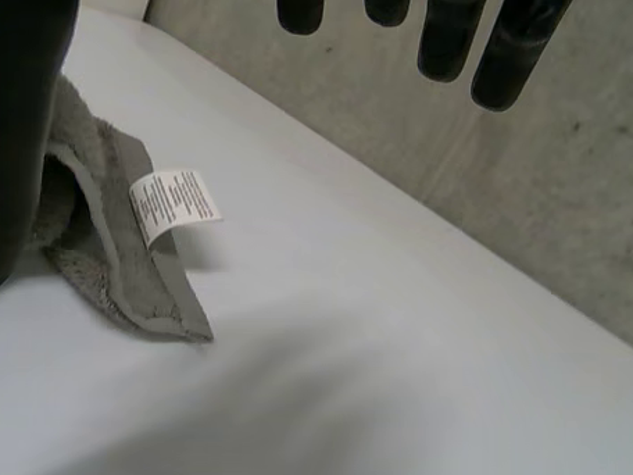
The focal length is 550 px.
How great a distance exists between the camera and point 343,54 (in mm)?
689

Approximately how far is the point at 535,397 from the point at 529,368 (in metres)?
0.03

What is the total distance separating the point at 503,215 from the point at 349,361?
1.111ft

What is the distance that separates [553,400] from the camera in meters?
0.40

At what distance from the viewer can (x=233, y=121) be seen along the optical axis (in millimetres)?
620

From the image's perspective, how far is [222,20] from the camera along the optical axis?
31.46 inches

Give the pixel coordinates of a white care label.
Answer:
(176, 202)

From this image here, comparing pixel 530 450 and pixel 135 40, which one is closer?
pixel 530 450

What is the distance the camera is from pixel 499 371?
15.78 inches

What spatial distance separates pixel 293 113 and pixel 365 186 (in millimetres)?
185

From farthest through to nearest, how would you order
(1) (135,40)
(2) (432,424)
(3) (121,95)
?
(1) (135,40) → (3) (121,95) → (2) (432,424)

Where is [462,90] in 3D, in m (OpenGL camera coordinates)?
(0.160, 0.161, -0.608)

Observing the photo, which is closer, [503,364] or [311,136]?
[503,364]

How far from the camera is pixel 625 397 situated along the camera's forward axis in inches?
17.65

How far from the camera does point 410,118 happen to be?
64.8 centimetres

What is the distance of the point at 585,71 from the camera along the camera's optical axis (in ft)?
1.78

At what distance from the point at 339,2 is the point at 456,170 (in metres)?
0.26

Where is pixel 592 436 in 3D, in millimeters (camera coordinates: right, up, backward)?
(186, -135, -384)
